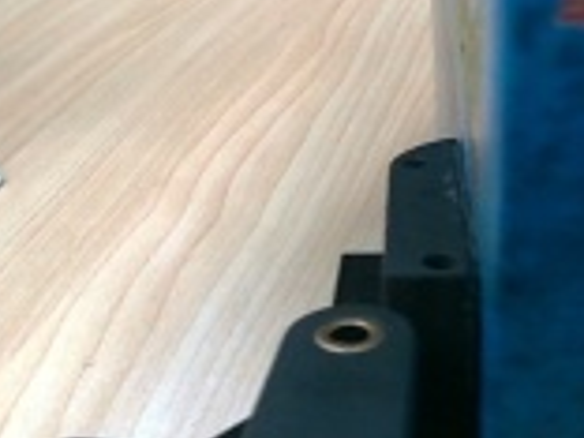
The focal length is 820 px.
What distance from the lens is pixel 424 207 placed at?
0.331 feet

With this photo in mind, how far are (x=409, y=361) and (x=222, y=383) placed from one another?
0.18 meters

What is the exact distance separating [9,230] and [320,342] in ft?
0.88

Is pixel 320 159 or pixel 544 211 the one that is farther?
pixel 320 159

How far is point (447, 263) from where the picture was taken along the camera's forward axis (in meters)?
0.09

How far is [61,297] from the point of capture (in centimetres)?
28.9

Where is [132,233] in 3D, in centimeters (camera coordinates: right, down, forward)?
(-5.5, 0.6, 30.9)

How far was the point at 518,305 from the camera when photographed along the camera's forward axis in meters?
0.06

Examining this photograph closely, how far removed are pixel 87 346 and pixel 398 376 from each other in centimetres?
21.2

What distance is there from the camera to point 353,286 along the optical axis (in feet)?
0.33

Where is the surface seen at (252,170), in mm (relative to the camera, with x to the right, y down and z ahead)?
(-14, -19, 329)

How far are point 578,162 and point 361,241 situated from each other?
0.23 m

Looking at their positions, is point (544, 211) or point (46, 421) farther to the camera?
point (46, 421)

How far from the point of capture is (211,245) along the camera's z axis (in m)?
0.30

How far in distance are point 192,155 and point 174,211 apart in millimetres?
37

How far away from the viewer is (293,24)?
1.388 ft

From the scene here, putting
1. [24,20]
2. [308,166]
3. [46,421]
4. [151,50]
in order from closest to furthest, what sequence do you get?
[46,421] → [308,166] → [151,50] → [24,20]

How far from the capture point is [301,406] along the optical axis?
0.224ft

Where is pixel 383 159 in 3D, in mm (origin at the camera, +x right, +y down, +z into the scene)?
(37, -24, 322)

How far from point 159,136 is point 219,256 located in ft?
0.28

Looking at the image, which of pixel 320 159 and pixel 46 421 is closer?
pixel 46 421

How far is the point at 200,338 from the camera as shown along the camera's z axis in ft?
0.86

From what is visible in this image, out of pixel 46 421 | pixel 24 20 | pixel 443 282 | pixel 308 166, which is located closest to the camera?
pixel 443 282
